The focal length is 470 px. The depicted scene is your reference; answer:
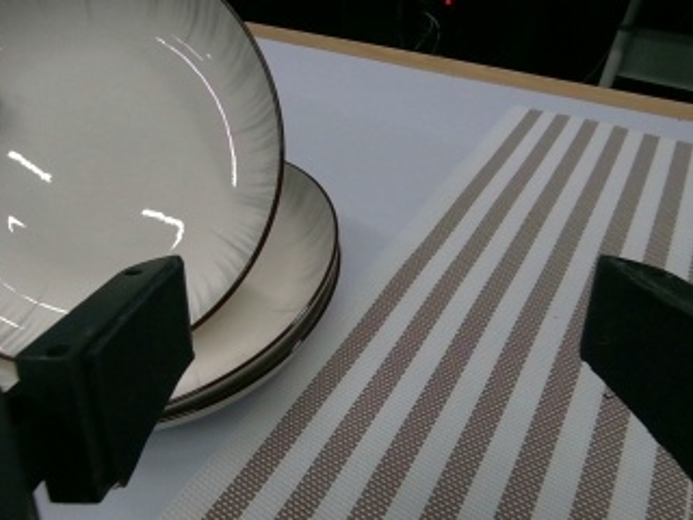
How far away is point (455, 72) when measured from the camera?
1.653 feet

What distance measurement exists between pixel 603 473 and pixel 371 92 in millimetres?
366

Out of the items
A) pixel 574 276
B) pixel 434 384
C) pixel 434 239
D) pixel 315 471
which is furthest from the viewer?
pixel 434 239

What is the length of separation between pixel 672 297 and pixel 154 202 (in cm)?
20.0

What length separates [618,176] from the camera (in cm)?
32.4

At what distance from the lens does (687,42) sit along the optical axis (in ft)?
4.414

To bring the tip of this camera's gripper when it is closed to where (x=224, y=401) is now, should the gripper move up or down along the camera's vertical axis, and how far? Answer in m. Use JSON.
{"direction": "down", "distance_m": 0.046}

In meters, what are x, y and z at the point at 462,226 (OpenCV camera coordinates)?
(0.072, -0.021, 0.292)

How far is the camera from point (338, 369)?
0.219 metres

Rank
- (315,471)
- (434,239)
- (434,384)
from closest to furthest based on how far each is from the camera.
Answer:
(315,471), (434,384), (434,239)

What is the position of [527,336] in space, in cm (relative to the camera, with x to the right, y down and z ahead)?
(8.7, 3.7, 22.7)

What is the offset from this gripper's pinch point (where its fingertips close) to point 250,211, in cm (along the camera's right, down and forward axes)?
(-4.9, -2.7, 8.9)

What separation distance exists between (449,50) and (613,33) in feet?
1.881

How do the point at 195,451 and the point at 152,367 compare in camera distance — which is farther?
the point at 195,451

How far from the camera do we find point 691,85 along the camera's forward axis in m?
1.395

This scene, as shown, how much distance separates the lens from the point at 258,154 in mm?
203

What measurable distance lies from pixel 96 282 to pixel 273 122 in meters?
0.105

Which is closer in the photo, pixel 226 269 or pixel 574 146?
pixel 226 269

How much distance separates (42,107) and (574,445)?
27.3 centimetres

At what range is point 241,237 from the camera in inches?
7.86

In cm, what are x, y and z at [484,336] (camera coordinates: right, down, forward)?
(6.7, 3.7, 22.9)

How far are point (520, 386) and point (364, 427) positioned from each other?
7.1cm

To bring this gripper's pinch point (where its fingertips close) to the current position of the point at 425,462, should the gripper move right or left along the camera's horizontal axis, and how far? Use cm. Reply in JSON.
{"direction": "right", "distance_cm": 2.3}

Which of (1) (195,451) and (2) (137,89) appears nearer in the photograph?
(1) (195,451)

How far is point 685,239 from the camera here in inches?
10.79

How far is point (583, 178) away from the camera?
1.064 feet

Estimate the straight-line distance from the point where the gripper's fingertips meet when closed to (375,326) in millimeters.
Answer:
127
